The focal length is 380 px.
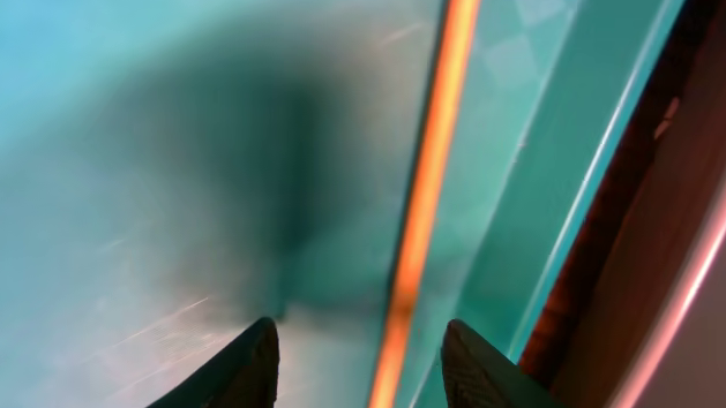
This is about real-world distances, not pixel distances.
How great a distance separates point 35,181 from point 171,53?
4.5 cm

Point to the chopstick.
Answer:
(423, 227)

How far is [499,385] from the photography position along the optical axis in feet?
0.202

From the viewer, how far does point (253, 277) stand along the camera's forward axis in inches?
4.00

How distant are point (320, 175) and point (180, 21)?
49 millimetres

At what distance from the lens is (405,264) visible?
0.107 metres

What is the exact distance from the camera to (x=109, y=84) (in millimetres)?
87

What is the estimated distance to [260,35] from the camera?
0.089 metres

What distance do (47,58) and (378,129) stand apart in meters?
0.078

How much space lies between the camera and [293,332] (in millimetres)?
107

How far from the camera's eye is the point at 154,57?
0.285 feet

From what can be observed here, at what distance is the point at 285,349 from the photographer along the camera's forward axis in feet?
0.355

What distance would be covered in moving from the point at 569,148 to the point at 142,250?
0.113 m

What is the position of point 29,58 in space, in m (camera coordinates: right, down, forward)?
(-0.075, -0.033, 0.083)

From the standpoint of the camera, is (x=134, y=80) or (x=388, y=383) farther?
(x=388, y=383)

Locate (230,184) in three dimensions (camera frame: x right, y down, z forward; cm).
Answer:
(-3.4, -0.5, 9.5)
